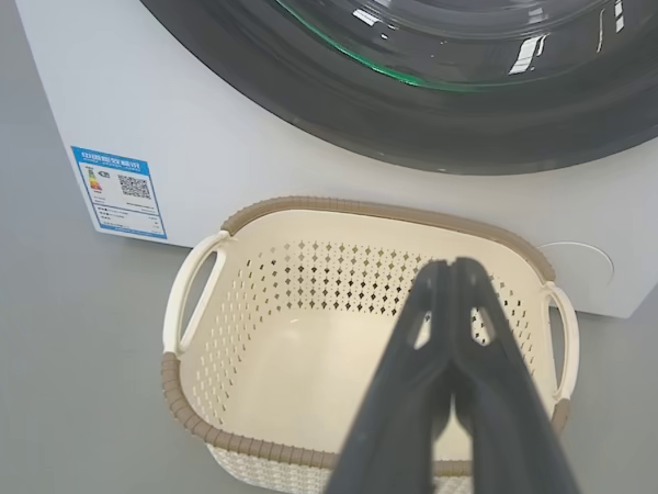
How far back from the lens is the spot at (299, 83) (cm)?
The depth is 38.3cm.
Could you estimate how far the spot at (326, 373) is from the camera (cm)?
Depth: 54.3cm.
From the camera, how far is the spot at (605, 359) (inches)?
Approximately 21.6in.
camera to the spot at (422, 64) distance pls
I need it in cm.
It's about 36.2cm away.
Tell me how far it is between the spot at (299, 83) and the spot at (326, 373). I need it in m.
It comes to 0.284m.
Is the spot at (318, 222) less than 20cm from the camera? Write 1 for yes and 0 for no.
0
